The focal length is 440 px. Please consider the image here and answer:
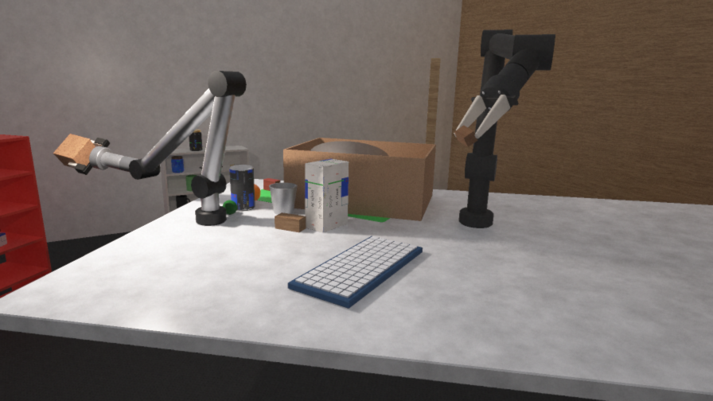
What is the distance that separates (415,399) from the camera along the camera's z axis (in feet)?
5.834

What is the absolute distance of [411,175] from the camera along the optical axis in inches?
46.14

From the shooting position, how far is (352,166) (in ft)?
3.967

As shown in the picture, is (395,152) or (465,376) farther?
(395,152)

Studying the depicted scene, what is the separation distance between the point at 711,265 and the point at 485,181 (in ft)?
1.653

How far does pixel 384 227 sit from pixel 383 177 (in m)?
0.140

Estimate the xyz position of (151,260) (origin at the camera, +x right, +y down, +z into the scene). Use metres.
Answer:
(-0.416, 0.122, 0.899)

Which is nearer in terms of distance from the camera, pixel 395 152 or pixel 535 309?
pixel 535 309

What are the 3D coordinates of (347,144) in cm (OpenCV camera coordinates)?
(-2.6, -16.0, 126.6)

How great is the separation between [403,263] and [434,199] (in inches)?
22.54

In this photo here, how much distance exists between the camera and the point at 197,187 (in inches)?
43.38

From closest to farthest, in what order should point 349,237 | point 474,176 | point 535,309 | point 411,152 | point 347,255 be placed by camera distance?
point 535,309 < point 347,255 < point 349,237 < point 474,176 < point 411,152

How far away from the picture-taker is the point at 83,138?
4.441 feet

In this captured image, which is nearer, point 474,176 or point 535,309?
point 535,309

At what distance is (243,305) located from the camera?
731mm

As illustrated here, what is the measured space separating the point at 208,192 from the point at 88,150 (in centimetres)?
55.0

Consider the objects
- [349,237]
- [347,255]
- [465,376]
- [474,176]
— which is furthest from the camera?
[474,176]

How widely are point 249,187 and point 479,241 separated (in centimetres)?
63.5

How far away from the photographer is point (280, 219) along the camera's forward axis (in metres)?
1.096

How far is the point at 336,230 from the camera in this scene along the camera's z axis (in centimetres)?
110.8

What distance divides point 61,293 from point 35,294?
4.0cm

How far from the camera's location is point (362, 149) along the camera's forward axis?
128.5 cm

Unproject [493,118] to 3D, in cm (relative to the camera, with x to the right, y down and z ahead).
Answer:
(24.3, -14.5, 78.4)
